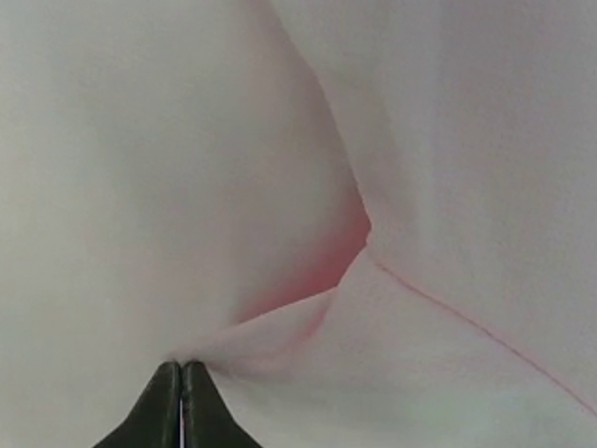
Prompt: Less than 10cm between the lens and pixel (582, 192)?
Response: no

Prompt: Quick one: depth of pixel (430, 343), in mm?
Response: around 174mm

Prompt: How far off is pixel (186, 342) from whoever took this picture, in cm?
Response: around 18.6cm

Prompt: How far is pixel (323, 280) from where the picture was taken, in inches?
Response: around 6.8in

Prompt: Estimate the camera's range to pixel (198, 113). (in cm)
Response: around 16.5cm

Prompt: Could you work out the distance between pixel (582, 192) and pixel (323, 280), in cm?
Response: around 5.7cm

